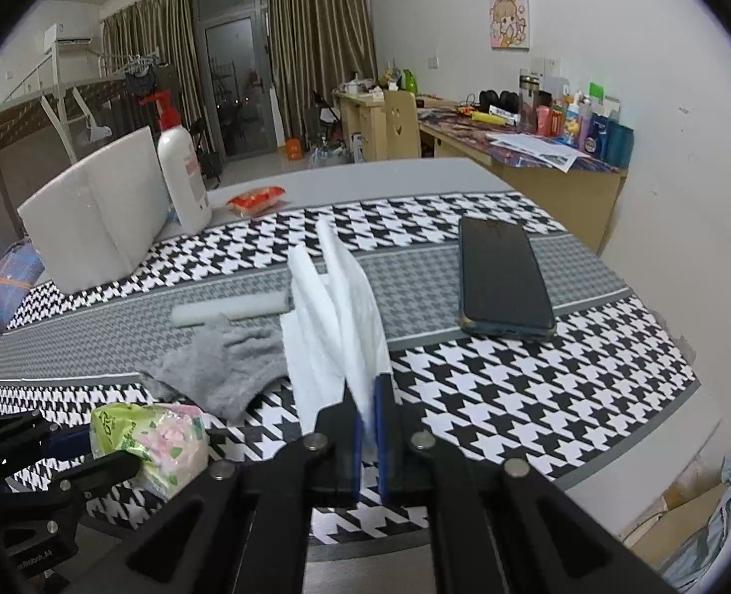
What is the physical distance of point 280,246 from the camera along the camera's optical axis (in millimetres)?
314

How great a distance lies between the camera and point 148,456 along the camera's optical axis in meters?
0.104

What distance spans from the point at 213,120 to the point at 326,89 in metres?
1.463

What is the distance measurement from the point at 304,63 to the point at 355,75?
0.640 m

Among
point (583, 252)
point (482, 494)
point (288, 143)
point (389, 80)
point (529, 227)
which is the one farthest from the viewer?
point (288, 143)

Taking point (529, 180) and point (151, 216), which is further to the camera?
point (529, 180)

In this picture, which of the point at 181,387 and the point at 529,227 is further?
the point at 529,227

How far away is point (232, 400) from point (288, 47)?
386.2 centimetres

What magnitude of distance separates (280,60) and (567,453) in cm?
393.9

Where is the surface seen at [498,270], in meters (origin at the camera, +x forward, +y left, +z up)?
(0.241, -0.113, 0.023)

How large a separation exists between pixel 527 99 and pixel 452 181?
31.50 inches

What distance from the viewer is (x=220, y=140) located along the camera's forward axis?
10.543ft

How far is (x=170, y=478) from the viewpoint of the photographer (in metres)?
0.102

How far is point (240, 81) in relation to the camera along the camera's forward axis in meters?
2.812

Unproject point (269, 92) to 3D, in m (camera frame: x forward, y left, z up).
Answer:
(2.990, 1.177, 2.520)

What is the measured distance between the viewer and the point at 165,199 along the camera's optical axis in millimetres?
393

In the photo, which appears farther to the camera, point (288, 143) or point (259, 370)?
point (288, 143)

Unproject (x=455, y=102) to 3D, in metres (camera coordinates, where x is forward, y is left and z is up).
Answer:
(1.564, -0.559, 1.222)

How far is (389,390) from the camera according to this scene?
104 mm

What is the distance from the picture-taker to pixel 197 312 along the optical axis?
0.752ft

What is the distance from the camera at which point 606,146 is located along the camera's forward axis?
64.3 cm

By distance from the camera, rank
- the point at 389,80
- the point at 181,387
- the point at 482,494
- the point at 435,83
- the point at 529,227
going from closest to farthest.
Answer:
the point at 482,494
the point at 181,387
the point at 529,227
the point at 435,83
the point at 389,80

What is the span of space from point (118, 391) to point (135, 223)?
243 mm
